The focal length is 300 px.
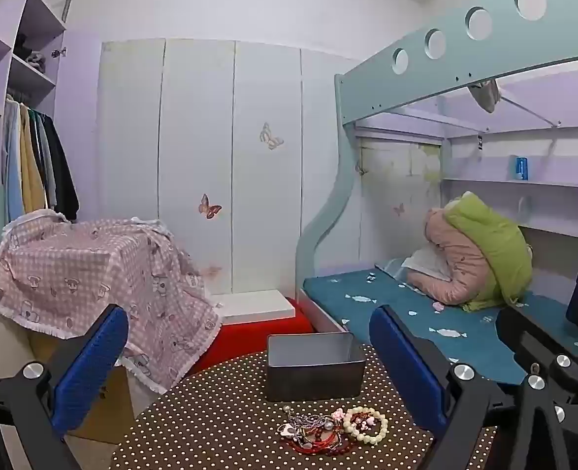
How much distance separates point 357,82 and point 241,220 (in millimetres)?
1000

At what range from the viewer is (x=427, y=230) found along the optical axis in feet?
5.264

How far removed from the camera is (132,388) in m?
0.802

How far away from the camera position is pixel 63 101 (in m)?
1.128

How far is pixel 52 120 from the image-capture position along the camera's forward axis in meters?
1.118

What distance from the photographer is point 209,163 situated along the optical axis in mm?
1539

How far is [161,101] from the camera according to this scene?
1.395m

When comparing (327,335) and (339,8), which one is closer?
(327,335)

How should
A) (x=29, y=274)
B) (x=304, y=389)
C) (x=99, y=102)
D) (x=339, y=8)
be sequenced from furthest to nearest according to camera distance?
1. (x=339, y=8)
2. (x=99, y=102)
3. (x=29, y=274)
4. (x=304, y=389)

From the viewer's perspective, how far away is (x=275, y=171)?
1.658 m

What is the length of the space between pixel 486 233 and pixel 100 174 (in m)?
2.001

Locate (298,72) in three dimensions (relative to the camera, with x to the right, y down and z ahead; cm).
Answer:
(8.1, -95.5, 160.6)

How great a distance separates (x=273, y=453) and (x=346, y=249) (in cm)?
161.8

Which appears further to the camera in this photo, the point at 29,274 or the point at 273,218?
the point at 273,218

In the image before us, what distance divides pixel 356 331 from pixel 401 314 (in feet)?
0.899

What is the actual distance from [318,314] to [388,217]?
841mm

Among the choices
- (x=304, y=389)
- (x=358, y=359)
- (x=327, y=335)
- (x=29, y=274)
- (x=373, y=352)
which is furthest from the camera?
(x=29, y=274)

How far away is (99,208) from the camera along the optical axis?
1357 millimetres

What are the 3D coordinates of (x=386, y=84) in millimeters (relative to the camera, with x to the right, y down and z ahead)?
(473, -682, 1227)

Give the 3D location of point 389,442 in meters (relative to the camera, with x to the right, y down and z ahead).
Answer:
(0.138, 0.264, 0.306)

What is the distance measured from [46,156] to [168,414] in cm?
125.5

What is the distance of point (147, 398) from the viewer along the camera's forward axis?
0.820 m

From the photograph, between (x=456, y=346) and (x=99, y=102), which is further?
(x=99, y=102)
